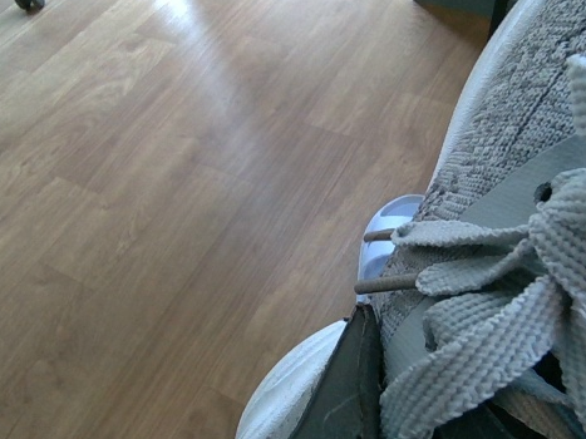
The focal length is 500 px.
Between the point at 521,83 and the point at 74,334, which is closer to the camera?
the point at 521,83

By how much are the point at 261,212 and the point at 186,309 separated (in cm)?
15.6

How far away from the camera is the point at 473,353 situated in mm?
63

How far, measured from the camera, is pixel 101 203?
28.40 inches

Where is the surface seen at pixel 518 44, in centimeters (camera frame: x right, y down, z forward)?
(5.1, -3.9, 10.8)

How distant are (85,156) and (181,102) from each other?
0.167 m

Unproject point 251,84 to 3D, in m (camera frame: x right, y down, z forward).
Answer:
(-0.066, -0.220, 0.819)

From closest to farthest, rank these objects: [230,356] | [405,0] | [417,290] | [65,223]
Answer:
1. [417,290]
2. [230,356]
3. [65,223]
4. [405,0]

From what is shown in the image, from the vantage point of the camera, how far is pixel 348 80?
79.0 cm

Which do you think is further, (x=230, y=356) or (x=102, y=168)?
(x=102, y=168)

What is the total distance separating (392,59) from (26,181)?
0.594m

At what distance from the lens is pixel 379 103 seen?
2.456ft

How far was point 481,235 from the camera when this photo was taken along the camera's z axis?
3.04 inches

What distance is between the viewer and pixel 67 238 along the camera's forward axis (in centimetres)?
69.5

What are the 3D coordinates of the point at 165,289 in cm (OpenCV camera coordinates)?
(-15.5, 8.5, 62.5)

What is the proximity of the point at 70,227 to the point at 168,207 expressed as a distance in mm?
136

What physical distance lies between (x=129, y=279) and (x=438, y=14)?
0.668 meters

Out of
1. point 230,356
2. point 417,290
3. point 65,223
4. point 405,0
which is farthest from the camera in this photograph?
point 405,0

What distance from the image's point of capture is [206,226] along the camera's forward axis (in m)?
0.668

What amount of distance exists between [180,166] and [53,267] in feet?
0.700

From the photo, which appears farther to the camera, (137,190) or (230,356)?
(137,190)

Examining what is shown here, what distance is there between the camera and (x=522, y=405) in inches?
2.89

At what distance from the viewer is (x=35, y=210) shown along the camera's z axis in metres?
0.734
